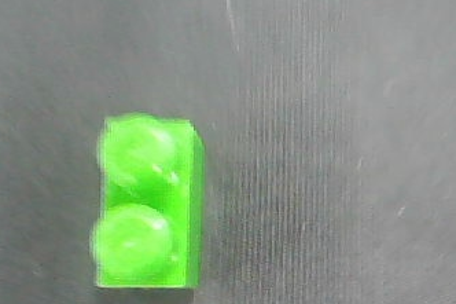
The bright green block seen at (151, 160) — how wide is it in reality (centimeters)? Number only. 3.8
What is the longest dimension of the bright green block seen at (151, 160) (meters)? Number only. 0.061
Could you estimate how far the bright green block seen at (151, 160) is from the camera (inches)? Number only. 9.6
